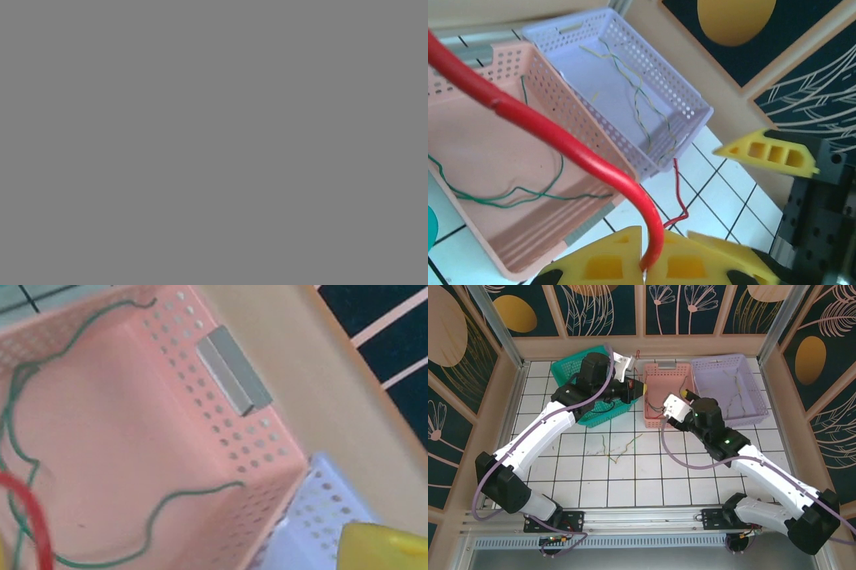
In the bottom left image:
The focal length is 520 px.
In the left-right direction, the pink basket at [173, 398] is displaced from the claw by 0.4 inches to the right.
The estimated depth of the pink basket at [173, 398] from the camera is 19.0 inches.
